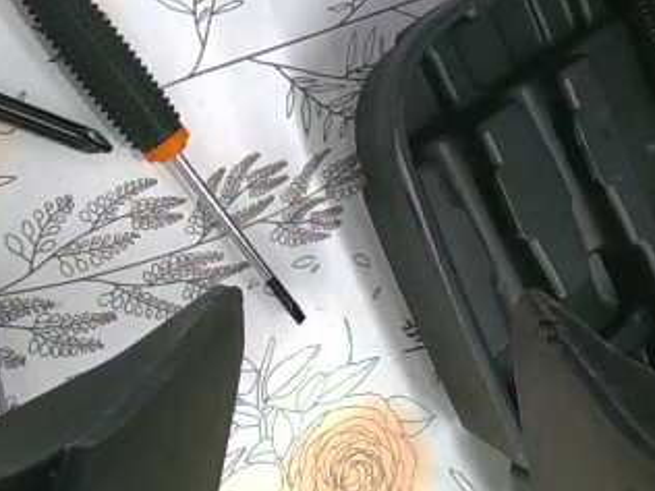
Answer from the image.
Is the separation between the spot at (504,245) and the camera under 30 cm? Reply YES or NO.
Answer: YES
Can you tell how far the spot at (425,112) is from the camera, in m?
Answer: Around 0.186 m.
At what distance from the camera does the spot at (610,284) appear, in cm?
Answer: 21.3 cm or so.
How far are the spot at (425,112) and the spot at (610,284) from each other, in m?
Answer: It comes to 0.073 m.
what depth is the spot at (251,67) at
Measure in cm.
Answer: It's roughly 19.2 cm from the lens.
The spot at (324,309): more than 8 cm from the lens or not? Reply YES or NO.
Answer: YES
